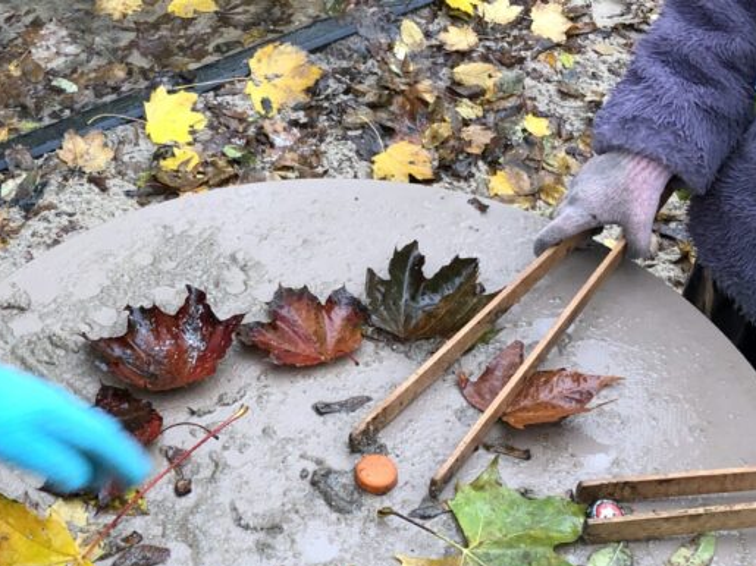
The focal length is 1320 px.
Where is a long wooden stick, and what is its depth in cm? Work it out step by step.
Location: (524, 373)
Opposite edges: (430, 493), (621, 241)
Size in pixels = √((621 - 430)² + (493 - 241)²) = 316 px
Real size ≈ 21.7 cm
Depth = focal length · real size / size in pixels = 1320 · 21.7 / 316 = 90.6 cm
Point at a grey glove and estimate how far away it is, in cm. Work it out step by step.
Location: (611, 201)
Opposite edges: (536, 238), (670, 172)
Size in pixels = √((670 - 536)² + (238 - 172)²) = 149 px
Real size ≈ 11.0 cm
Depth = focal length · real size / size in pixels = 1320 · 11.0 / 149 = 97.4 cm
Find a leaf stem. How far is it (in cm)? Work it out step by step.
Location: (159, 478)
Opposite edges: (82, 553), (245, 405)
Size in pixels = √((245 - 82)² + (553 - 405)²) = 220 px
Real size ≈ 14.4 cm
Depth = focal length · real size / size in pixels = 1320 · 14.4 / 220 = 86.4 cm
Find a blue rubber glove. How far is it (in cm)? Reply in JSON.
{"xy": [41, 428], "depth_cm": 77.7}
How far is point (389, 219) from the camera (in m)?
1.05
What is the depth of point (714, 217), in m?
1.02
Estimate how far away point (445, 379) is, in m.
0.94
